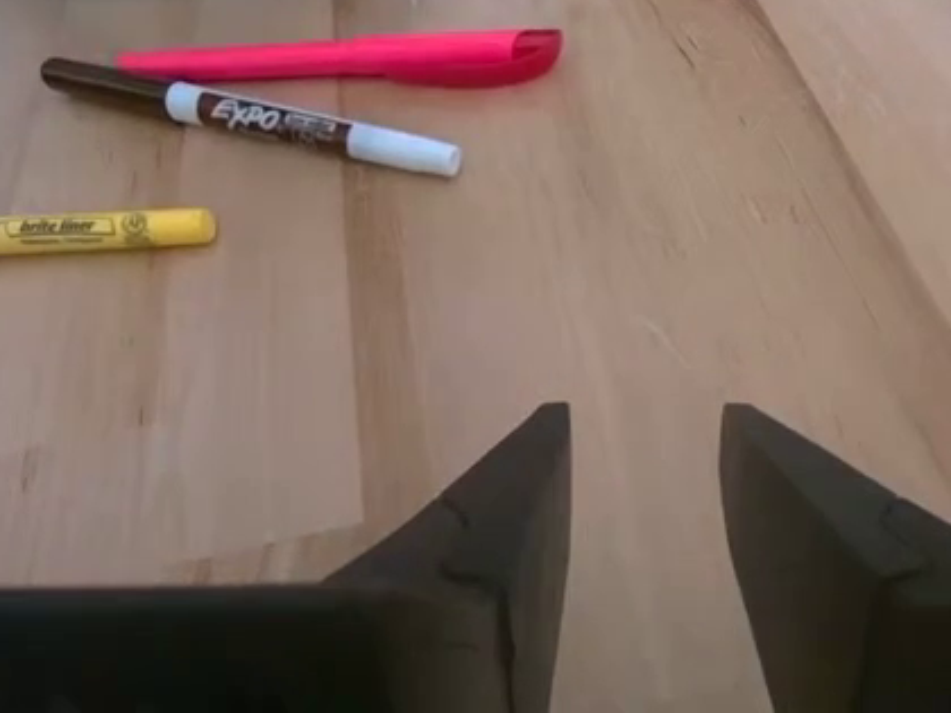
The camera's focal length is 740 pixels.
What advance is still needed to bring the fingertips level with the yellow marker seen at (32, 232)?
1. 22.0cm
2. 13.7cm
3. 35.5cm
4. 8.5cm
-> 4
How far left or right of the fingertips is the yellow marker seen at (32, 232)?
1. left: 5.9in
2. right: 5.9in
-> 1
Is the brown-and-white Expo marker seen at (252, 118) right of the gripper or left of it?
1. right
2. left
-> 2
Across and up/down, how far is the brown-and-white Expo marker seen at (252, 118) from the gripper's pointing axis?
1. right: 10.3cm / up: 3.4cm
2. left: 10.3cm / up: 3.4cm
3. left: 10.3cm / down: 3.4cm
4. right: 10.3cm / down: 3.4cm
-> 2
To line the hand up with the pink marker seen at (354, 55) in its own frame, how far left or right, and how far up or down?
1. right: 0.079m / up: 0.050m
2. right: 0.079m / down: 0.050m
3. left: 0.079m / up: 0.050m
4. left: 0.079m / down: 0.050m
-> 3
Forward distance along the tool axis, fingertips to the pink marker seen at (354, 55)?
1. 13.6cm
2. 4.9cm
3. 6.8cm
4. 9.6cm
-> 1
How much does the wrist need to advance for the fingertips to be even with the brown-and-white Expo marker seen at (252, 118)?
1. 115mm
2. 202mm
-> 1
